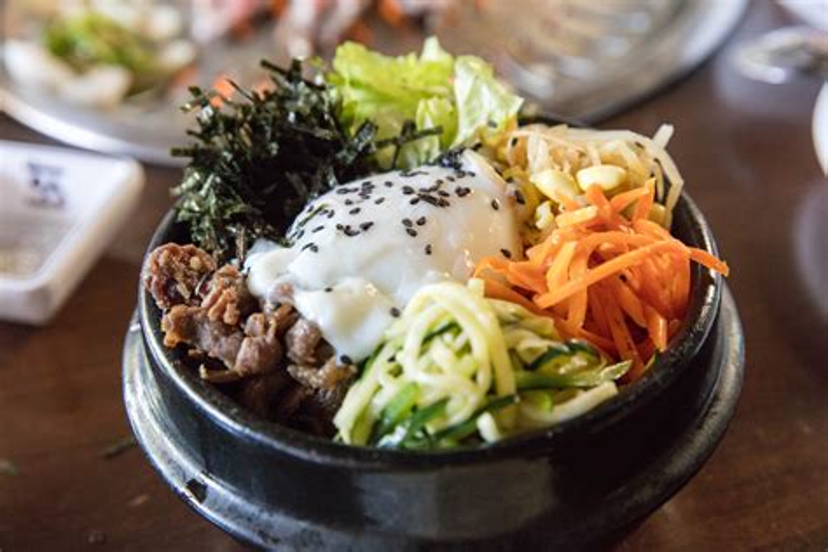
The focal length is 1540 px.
<question>Work out how far the sliced beef @ (247, 339) is from the camera's viewpoint. (Unit: cm)</question>
<answer>42.2 cm</answer>
<question>What's the grasp width for the shredded carrot? (Unit: cm)</question>
<answer>7.0 cm</answer>
<question>Find the distance between the green lettuce leaf and the camera. (Unit: cm)</question>
<answer>52.4 cm</answer>
<question>Tell me how far it is between the sliced beef @ (247, 339) and the green lettuce leaf @ (420, 98). (Unit: cm)</question>
<answer>13.7 cm</answer>
<question>What's the distance to the shredded carrot from the camera position? (Unit: cm)</question>
<answer>42.6 cm</answer>
